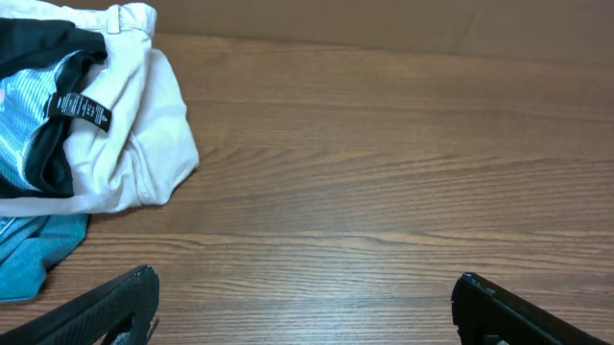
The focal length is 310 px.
**I'd like the distance from the camera to the black garment at [36, 41].
(A) 30.4cm
(B) 48.0cm
(C) 19.2cm**
A

**Figure out whether the black garment at [36, 41] lies left or right of the hand.
(A) right
(B) left**
B

**Work out whether, in its camera frame, the gripper shifts up or down to point straight at the black garment at [36, 41].
(A) down
(B) up**
B

